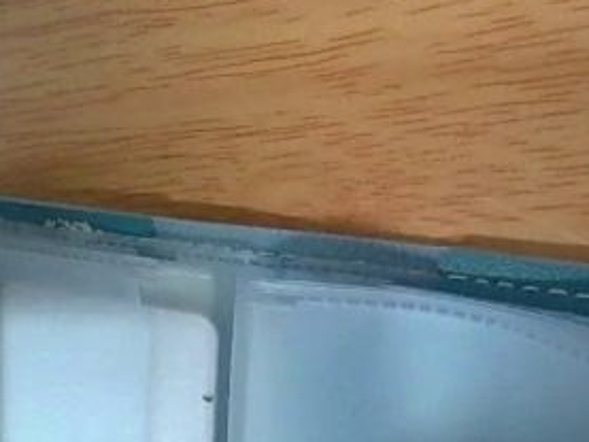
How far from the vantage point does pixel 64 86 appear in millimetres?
133

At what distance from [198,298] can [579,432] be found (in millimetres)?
50

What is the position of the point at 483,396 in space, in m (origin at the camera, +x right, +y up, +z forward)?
(0.020, -0.018, 0.084)

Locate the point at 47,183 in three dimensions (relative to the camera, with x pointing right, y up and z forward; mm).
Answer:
(-38, 5, 135)

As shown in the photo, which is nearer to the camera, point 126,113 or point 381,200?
point 381,200

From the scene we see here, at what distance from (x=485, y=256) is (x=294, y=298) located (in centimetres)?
2.3

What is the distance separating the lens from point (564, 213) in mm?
89

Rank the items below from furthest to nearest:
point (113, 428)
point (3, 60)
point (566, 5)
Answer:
point (3, 60), point (113, 428), point (566, 5)

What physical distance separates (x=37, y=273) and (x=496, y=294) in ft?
0.212

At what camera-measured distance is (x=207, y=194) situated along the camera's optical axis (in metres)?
0.117

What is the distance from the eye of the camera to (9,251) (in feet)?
0.398

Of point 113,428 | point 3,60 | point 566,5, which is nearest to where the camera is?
point 566,5

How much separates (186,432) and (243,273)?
0.072 ft

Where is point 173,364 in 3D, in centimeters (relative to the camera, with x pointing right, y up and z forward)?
(-1.5, -1.9, 10.8)

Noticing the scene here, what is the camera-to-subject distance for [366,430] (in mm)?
92

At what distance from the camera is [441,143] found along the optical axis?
0.097 meters

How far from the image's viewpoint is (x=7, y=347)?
0.122 m

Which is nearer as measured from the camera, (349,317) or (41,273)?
(349,317)

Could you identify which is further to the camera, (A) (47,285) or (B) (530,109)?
(A) (47,285)

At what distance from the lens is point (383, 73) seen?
0.102 m

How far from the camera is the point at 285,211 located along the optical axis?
110mm

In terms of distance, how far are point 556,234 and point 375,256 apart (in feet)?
0.072
